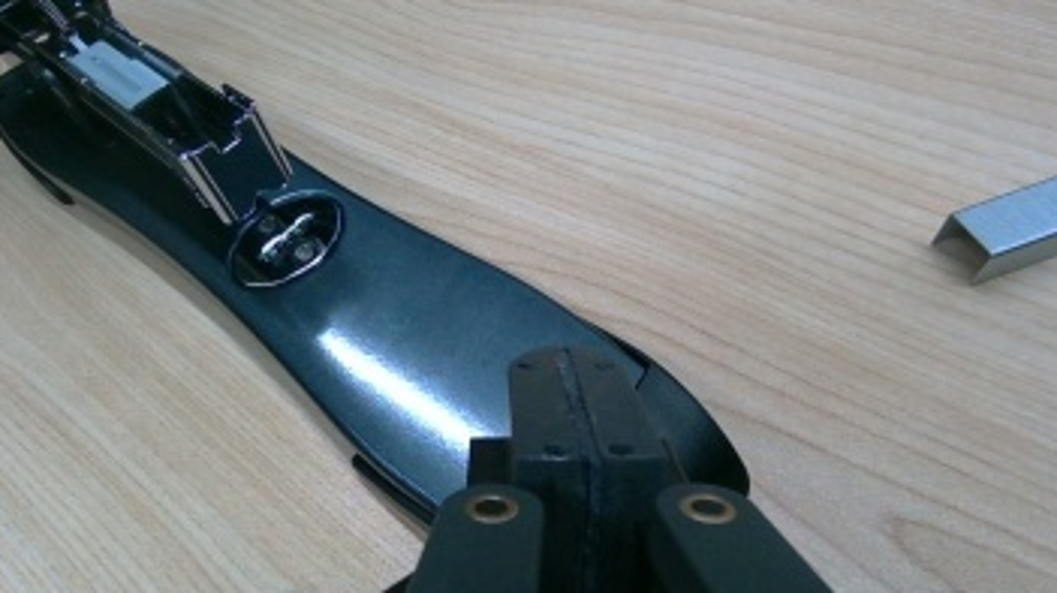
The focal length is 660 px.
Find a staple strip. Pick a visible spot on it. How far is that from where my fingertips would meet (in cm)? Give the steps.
Where the fingertips would meet: at (556, 399), depth: about 11.2 cm
Staple strip: at (1043, 218), depth: about 12.9 cm
Ahead = object depth - fingertip depth = 12.9 - 11.2 = 1.7 cm
Right of the fingertips: about 9.8 cm
Down from the fingertips: about -3.5 cm
Distance = sqrt(ahead^2 + right^2 + down^2) = sqrt(1.7^2 + 9.8^2 + (-3.5)^2) = 10.5 cm
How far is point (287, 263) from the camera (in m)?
0.144
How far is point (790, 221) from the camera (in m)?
0.150
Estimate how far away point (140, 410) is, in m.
0.149
